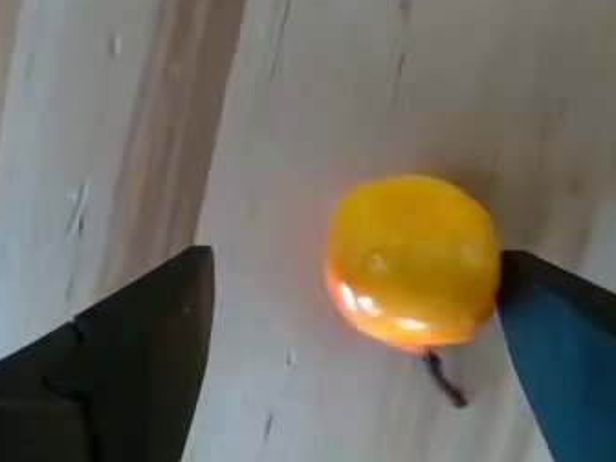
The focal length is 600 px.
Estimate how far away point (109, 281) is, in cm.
12.4
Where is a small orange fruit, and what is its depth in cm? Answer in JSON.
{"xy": [411, 261], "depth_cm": 9.9}
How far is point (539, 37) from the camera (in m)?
0.12
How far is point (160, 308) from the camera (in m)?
0.08
